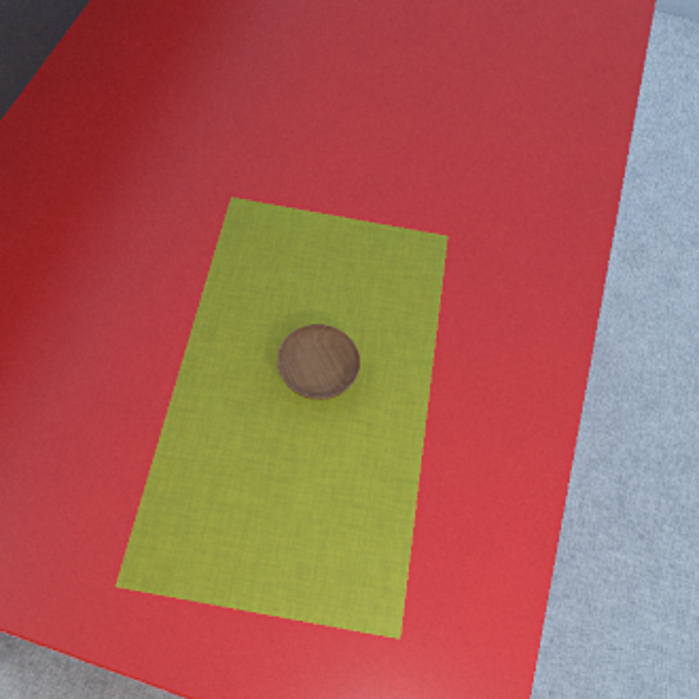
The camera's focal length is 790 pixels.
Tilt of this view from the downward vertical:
29 deg
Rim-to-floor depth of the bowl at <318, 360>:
22mm
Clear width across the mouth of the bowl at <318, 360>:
95mm
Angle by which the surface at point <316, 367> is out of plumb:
90 deg
